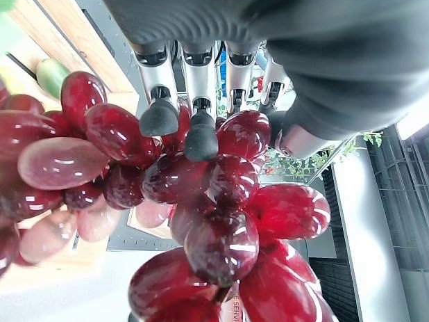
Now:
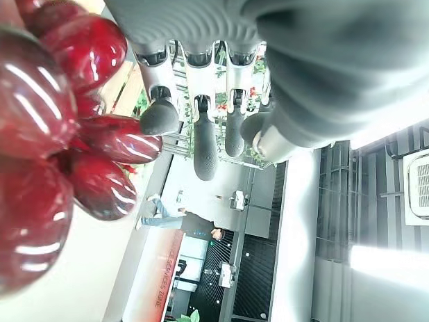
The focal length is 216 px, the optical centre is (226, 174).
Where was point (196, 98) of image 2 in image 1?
moved
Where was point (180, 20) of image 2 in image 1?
on the gripper
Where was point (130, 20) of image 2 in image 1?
on the gripper
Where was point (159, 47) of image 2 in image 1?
on the gripper
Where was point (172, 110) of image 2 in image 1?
on the gripper
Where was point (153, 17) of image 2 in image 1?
on the gripper
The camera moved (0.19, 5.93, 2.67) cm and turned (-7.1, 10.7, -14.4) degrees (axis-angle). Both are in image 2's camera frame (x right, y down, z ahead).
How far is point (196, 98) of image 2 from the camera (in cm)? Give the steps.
Same point in image 1: it moved, so can't triangulate
Estimated depth ≈ 14.7 cm
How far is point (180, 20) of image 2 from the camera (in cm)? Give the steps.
Same point in image 1: it moves with the camera, so can't triangulate
Estimated depth ≈ 7.6 cm
